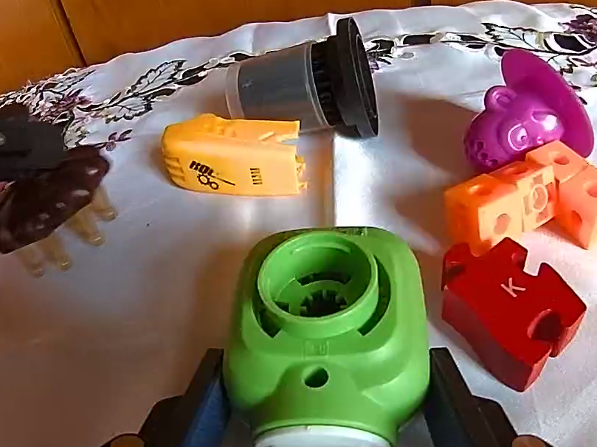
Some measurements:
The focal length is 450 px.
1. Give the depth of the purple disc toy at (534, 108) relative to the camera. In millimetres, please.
Approximately 160 millimetres
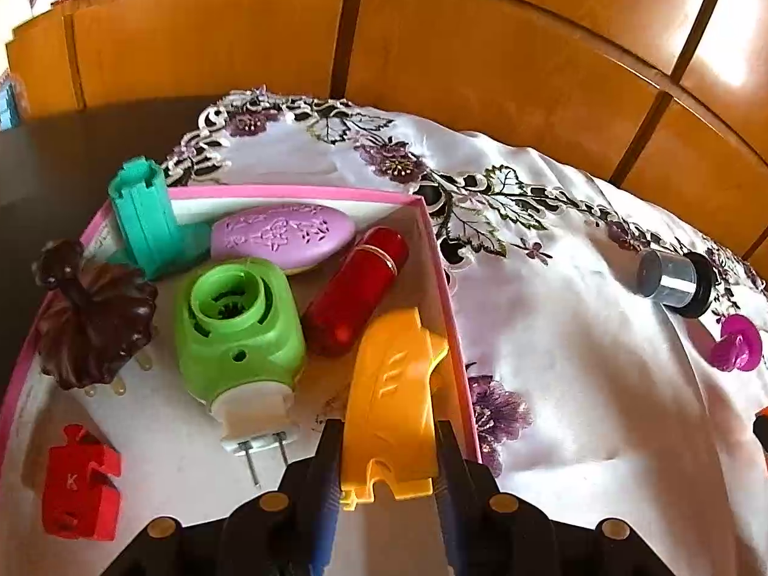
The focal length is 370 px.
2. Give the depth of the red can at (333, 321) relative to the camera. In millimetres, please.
Approximately 152 millimetres
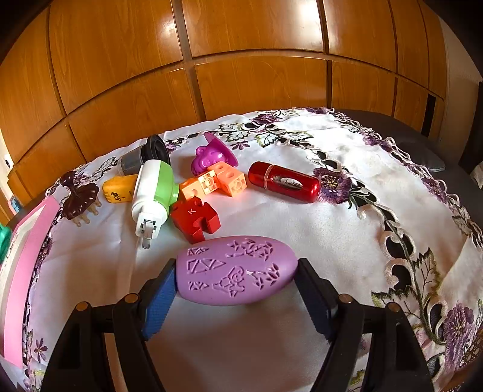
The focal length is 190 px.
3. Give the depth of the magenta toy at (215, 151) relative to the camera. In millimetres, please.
Approximately 198 millimetres
